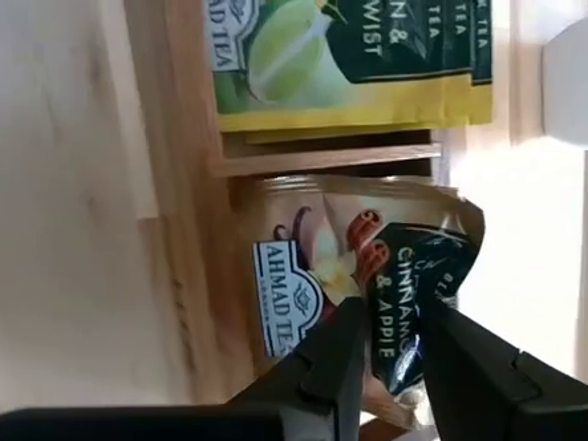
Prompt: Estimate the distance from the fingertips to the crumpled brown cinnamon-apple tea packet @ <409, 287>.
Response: 0.5 inches.

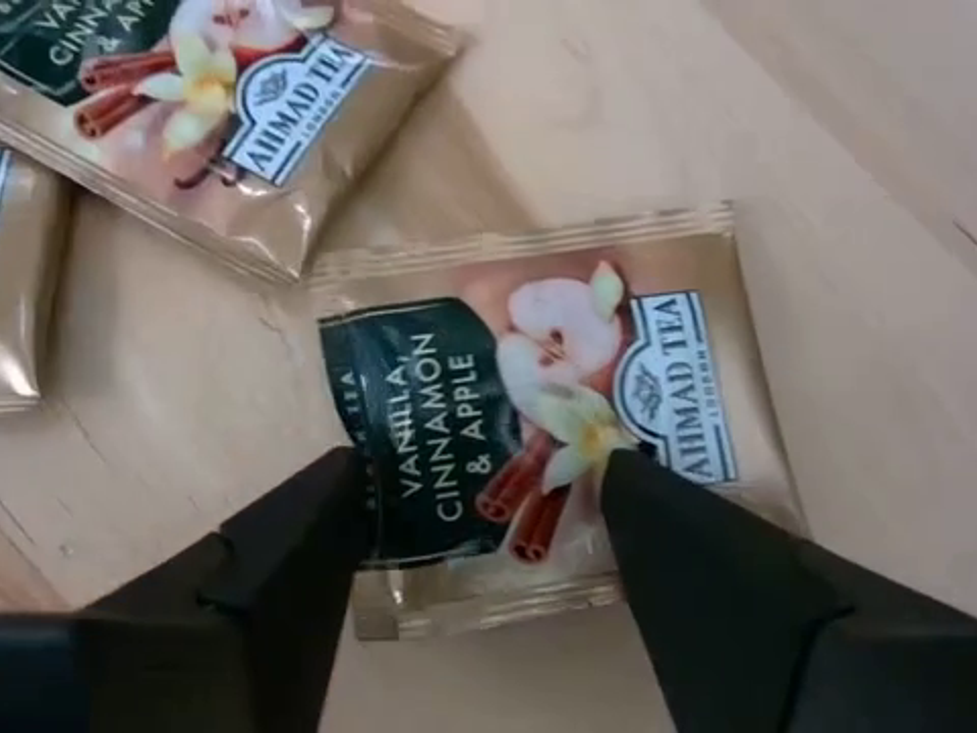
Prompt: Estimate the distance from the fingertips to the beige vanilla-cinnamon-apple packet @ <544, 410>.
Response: 0.6 inches.

